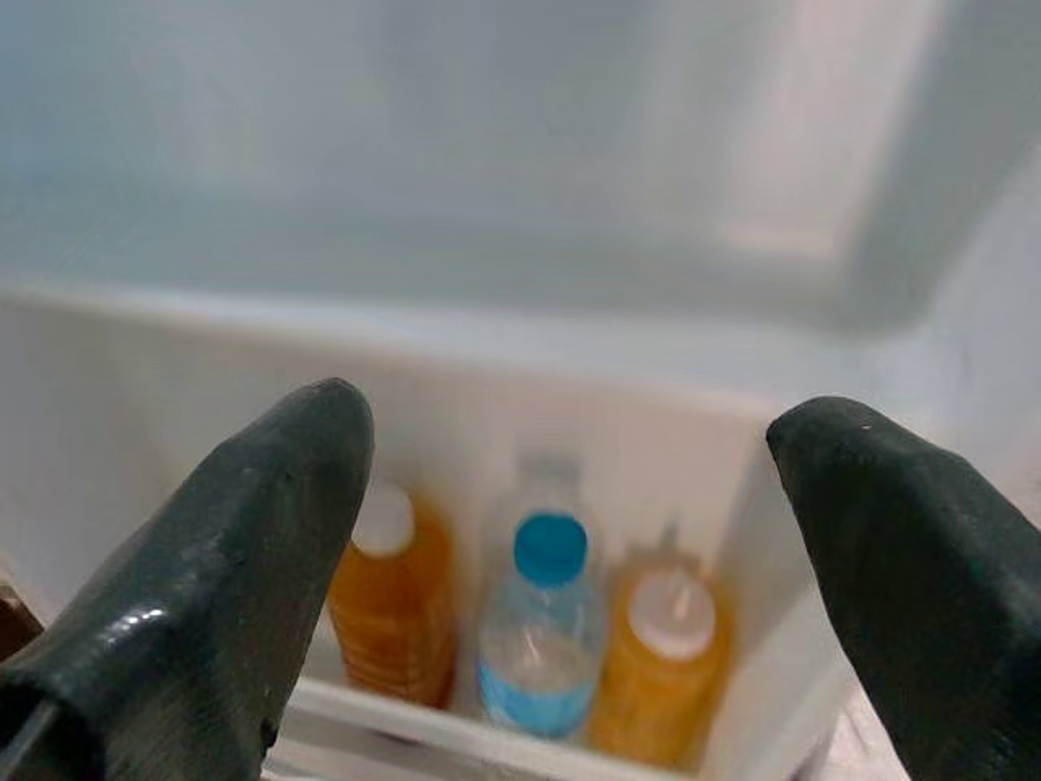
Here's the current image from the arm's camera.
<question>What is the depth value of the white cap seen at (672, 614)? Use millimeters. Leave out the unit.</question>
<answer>290</answer>
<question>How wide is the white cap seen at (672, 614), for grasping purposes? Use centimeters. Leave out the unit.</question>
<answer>3.7</answer>
